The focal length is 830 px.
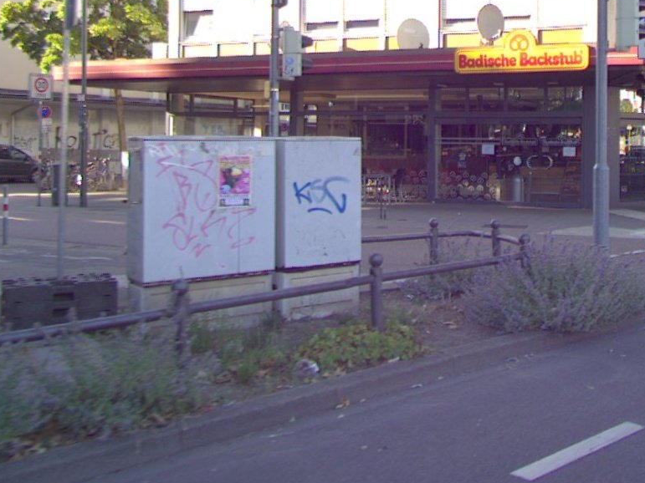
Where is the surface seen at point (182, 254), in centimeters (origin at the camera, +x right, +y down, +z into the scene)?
(-106, 9, 661)

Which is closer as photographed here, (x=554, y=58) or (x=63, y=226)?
(x=63, y=226)

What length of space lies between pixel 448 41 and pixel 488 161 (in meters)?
3.95

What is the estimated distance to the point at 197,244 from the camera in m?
6.66

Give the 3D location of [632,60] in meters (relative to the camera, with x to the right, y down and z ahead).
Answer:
(6.43, -3.58, 16.44)

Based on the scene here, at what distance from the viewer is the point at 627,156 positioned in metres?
22.5

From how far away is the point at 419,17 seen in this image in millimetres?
20182

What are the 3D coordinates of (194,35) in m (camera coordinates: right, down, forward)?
(-3.73, -5.80, 24.23)

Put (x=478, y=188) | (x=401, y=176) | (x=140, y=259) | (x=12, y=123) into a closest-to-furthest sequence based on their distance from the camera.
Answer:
(x=140, y=259) → (x=401, y=176) → (x=478, y=188) → (x=12, y=123)

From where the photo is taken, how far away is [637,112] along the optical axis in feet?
64.1

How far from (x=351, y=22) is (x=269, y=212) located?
1987cm

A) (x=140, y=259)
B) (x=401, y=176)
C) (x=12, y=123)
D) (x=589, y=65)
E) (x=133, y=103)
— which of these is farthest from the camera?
(x=133, y=103)

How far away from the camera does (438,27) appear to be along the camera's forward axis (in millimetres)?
20538

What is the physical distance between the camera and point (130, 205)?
6.66 m

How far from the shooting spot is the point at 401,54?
18.7 meters

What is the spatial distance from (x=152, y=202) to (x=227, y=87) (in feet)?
57.0

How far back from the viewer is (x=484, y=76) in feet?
62.9

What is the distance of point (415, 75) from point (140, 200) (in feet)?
46.0

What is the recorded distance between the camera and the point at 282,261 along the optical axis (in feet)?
23.6

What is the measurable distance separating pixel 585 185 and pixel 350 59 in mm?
6238

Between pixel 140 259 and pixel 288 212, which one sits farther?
pixel 288 212

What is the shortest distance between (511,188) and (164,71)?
375 inches

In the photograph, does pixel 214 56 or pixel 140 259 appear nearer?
pixel 140 259
